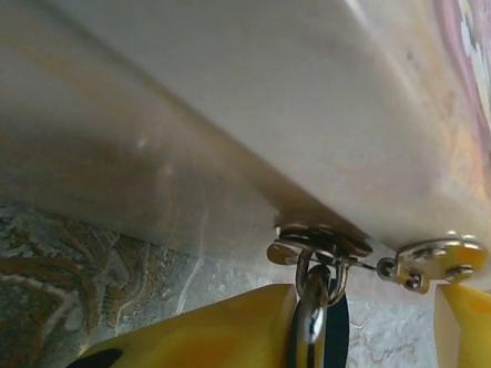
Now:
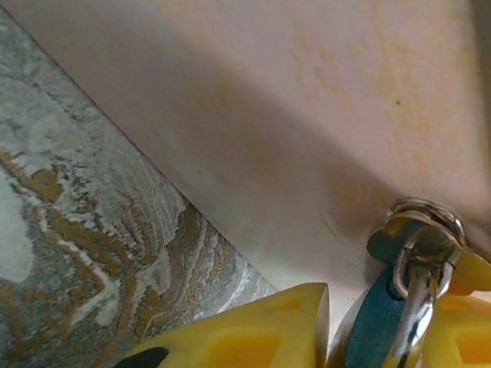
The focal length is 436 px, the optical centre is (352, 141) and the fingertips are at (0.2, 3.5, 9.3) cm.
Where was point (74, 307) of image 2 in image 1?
[40, 324]
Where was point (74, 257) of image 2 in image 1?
[24, 285]
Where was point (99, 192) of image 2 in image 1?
[27, 223]
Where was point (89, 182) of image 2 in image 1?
[13, 218]
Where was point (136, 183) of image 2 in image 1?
[63, 203]
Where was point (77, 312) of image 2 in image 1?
[44, 327]
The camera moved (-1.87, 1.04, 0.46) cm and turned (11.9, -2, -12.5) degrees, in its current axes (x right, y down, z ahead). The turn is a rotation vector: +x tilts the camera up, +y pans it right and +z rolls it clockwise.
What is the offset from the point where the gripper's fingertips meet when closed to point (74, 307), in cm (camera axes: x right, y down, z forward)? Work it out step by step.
Match in image 1: (40, 324)
Lens distortion: small
Without the rotation = (40, 324) rotated by (-11.9, 2, 12.5) degrees = (-11, 355)
Shift in x = -11 - 74 = -85 px
Pixels from centre = -11 - 352 = -363 px
Depth = (focal length * move right - pixels from centre * move ahead) / shift = (436 * (-1.87) - (-363) * 0.46) / (-85) = (-815.32 - (-166.98)) / (-85) = -648.34 / (-85) = 7.6 cm
Right of the camera = (x - centre x) * depth / focal length = (74 - 352) * 7.6 / 436 = -4.8 cm
Down from the camera = (y - centre y) * depth / focal length = (307 - 141) * 7.6 / 436 = 2.9 cm
Offset = (right, down, depth) - fingertips = (-4.8, 2.9, 7.6) - (0.2, 3.5, 9.3) = (-5.0, -0.6, -1.7) cm
Is that point where the fingertips would close? no
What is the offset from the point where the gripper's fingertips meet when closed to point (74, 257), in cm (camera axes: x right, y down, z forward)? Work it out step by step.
Match in image 1: (24, 285)
Lens distortion: small
Without the rotation = (24, 285) rotated by (-11.9, 2, 12.5) degrees = (-11, 308)
Shift in x = -11 - 74 = -85 px
Pixels from centre = -11 - 352 = -363 px
Depth = (focal length * move right - pixels from centre * move ahead) / shift = (436 * (-1.87) - (-363) * 0.46) / (-85) = (-815.32 - (-166.98)) / (-85) = -648.34 / (-85) = 7.6 cm
Right of the camera = (x - centre x) * depth / focal length = (74 - 352) * 7.6 / 436 = -4.8 cm
Down from the camera = (y - centre y) * depth / focal length = (257 - 141) * 7.6 / 436 = 2.0 cm
Offset = (right, down, depth) - fingertips = (-4.8, 2.0, 7.6) - (0.2, 3.5, 9.3) = (-5.0, -1.5, -1.7) cm
Is that point where the fingertips would close? no
